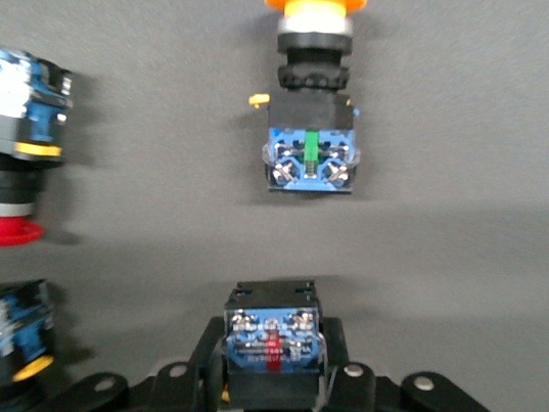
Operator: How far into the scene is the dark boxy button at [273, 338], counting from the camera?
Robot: 5.6 inches
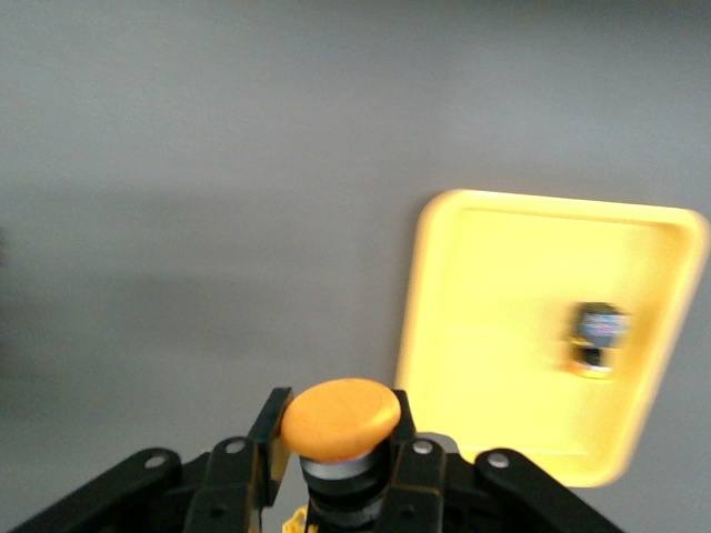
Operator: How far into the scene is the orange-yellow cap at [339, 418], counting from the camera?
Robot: 5.0 inches
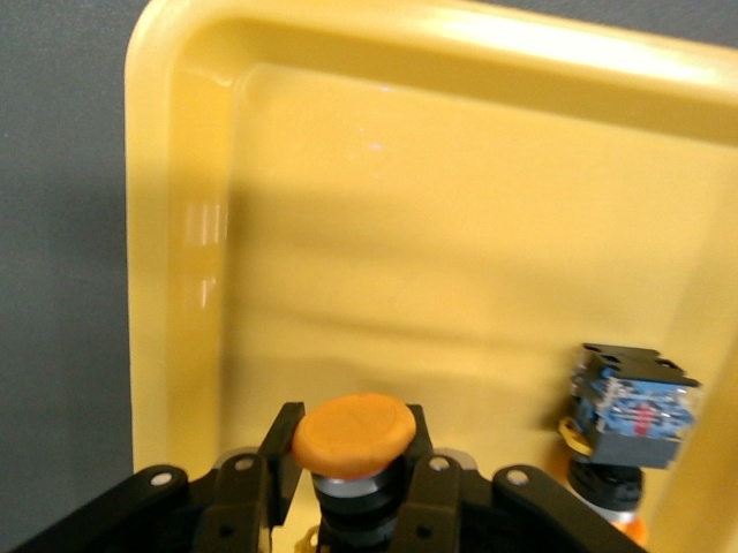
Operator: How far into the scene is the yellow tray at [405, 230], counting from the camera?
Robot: 6.9 inches
